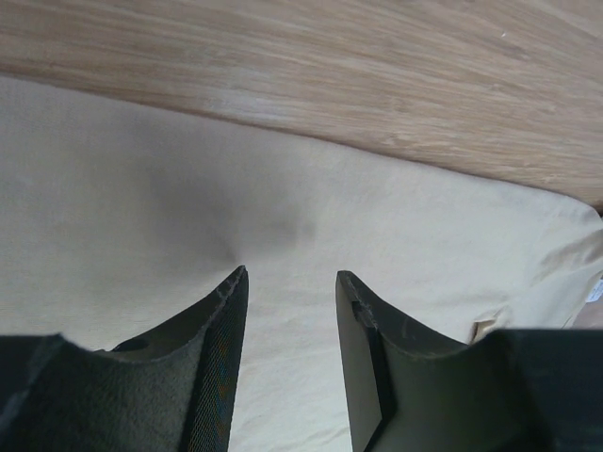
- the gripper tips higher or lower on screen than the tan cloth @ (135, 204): lower
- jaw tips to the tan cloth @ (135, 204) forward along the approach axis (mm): 7
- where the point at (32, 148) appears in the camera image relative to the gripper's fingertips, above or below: above
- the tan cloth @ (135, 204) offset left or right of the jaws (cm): left by 5
